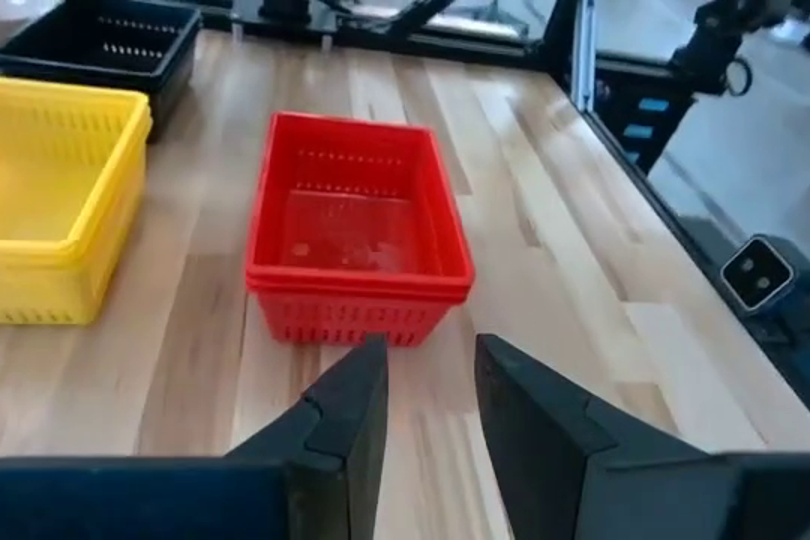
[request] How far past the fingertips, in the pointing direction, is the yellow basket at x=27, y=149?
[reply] 248mm
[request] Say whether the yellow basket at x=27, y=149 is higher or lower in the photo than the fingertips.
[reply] higher
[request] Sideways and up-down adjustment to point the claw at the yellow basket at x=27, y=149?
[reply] left: 267mm, up: 23mm
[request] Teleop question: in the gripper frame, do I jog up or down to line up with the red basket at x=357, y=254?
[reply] down
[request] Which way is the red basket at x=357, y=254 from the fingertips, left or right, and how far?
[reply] left: 36mm
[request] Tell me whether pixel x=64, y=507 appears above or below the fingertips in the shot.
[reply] below
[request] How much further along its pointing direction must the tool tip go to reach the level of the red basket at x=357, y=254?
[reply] 230mm
